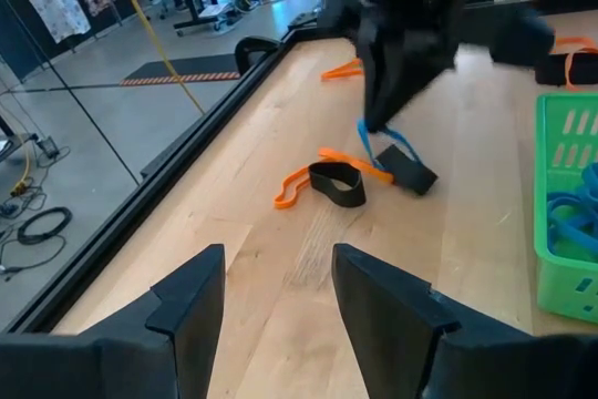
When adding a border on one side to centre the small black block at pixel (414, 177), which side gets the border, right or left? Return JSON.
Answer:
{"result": "right"}
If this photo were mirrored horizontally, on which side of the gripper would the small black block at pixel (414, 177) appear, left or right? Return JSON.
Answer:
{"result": "left"}
